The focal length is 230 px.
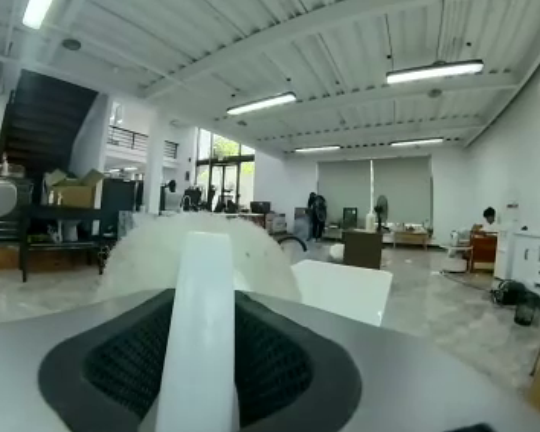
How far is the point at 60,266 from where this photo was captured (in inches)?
87.89

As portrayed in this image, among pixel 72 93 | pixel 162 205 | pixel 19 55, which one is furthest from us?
pixel 162 205

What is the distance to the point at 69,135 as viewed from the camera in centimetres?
305.8

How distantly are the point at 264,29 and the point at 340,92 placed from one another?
6.397ft

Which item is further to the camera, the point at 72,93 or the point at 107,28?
the point at 72,93

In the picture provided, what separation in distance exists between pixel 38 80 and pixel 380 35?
4.628 m

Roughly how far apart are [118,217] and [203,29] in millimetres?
2996

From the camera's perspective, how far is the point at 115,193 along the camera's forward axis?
3.110 meters

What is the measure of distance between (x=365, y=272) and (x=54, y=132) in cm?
501.2

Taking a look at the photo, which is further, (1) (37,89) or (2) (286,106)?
(2) (286,106)

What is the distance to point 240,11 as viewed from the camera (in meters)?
1.746

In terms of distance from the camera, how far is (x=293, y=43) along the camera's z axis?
2.308 metres

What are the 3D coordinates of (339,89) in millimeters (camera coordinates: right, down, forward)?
(1198, -1962, 3450)

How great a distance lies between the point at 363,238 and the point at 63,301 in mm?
3396

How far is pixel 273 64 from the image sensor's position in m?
2.760

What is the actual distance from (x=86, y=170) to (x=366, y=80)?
4.770 meters

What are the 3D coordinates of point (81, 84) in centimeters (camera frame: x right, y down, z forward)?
(-265.6, -189.0, 227.0)

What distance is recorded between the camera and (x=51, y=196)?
205.9 cm

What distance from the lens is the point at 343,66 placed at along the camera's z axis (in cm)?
278.6

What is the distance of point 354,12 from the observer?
1.626m

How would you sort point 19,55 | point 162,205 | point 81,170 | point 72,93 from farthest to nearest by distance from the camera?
1. point 162,205
2. point 81,170
3. point 72,93
4. point 19,55

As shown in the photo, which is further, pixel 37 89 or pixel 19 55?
pixel 37 89

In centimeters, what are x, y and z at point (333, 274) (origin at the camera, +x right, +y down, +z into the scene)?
(48.1, 43.6, 179.9)
